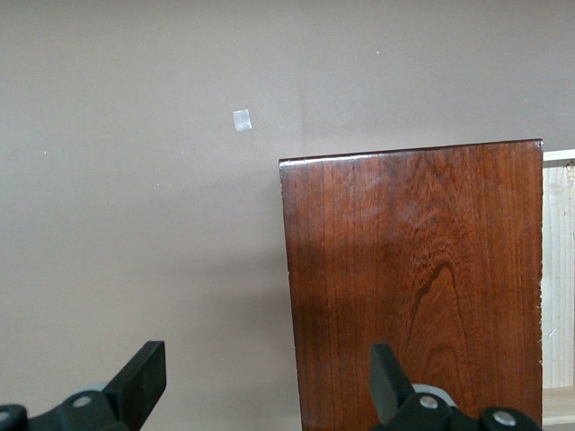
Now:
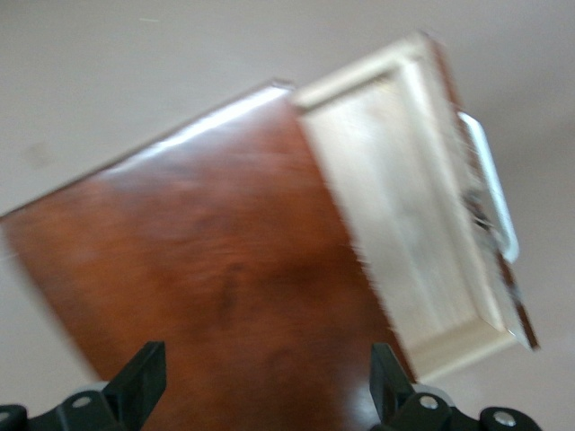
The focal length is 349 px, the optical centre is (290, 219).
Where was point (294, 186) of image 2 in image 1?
[515, 219]
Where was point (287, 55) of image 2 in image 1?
[470, 117]
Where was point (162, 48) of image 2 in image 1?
[377, 75]
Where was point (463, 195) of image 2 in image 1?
out of view
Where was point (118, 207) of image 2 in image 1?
[381, 185]
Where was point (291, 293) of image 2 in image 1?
[476, 300]
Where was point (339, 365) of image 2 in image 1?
[485, 375]
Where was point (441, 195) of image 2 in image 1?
out of view
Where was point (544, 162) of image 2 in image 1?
out of view
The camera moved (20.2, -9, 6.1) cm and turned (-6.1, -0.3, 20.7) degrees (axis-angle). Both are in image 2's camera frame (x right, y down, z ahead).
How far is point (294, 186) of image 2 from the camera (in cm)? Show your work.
In image 1: (515, 219)
Lens distortion: small
Without the rotation = (515, 219) rotated by (6.1, 0.3, -20.7) degrees = (500, 101)
Disparity in x = 500 - 294 = 206 px
Pixels from centre = 500 - 290 = 210 px
Depth = (focal length × move right - pixels from centre × move ahead) / disparity = (349 × 20.2 - 210 × 6.1) / 206 = (7049.8 - 1281) / 206 = 5768.8 / 206 = 28.0 cm
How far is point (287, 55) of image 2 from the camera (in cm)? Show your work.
In image 1: (470, 117)
Lens distortion: small
Without the rotation = (470, 117) rotated by (6.1, 0.3, -20.7) degrees = (424, 14)
Disparity in x = 424 - 287 = 137 px
Pixels from centre = 424 - 290 = 134 px
Depth = (focal length × move right - pixels from centre × move ahead) / disparity = (349 × 20.2 - 134 × 6.1) / 137 = (7049.8 - 817.4) / 137 = 6232.4 / 137 = 45.5 cm
